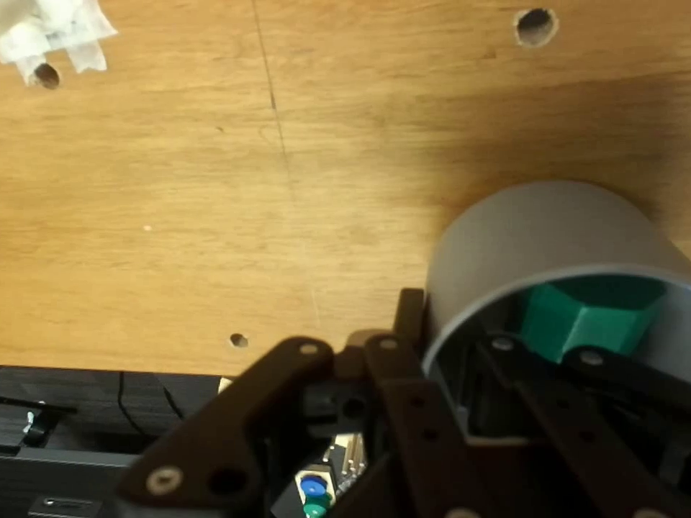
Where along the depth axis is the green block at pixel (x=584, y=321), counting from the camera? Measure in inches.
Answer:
6 inches
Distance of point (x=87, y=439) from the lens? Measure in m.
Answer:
1.67 metres
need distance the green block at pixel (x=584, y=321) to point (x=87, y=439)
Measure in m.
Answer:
1.86 metres
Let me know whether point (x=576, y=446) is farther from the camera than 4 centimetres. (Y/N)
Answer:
Y
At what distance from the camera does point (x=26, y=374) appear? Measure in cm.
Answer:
153 centimetres
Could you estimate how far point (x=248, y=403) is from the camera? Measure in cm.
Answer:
10 centimetres
